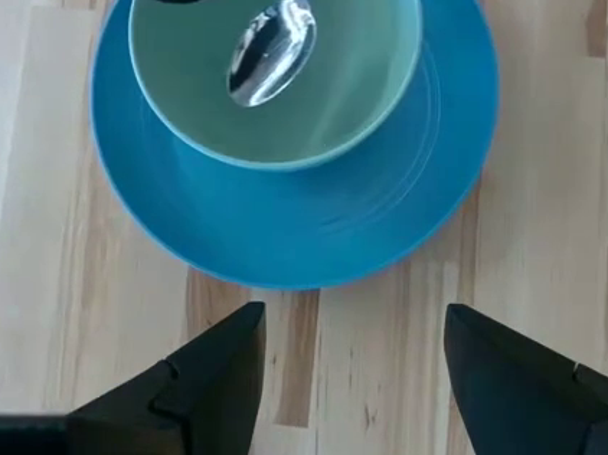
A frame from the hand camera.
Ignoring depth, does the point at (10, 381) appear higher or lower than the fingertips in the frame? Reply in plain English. In the frame, the point at (10, 381) appears lower than the fingertips.
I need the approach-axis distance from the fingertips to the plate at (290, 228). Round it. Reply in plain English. Along the gripper's pointing direction, the plate lies ahead of the fingertips by 0.19 m.
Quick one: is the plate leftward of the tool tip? Yes.
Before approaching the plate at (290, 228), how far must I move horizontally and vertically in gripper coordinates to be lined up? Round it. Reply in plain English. The in-plane displacement from the gripper axis to the plate at (290, 228) amounts to 0.03 m to the left and 0.04 m down.
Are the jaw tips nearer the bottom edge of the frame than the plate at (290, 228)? Yes.
